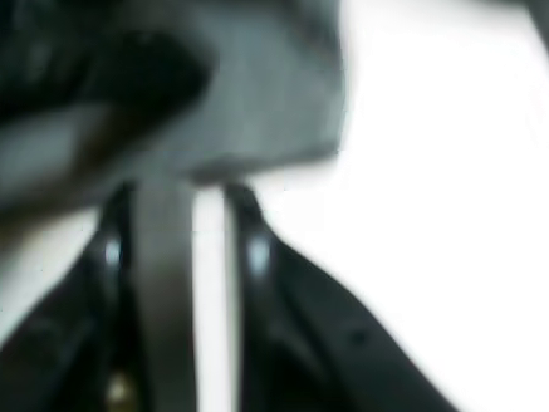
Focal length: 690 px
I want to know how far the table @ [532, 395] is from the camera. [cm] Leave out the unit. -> 18.9
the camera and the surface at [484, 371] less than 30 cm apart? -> yes
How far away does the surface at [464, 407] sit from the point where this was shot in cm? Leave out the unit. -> 19.0
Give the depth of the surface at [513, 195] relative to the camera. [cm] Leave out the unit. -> 21.4
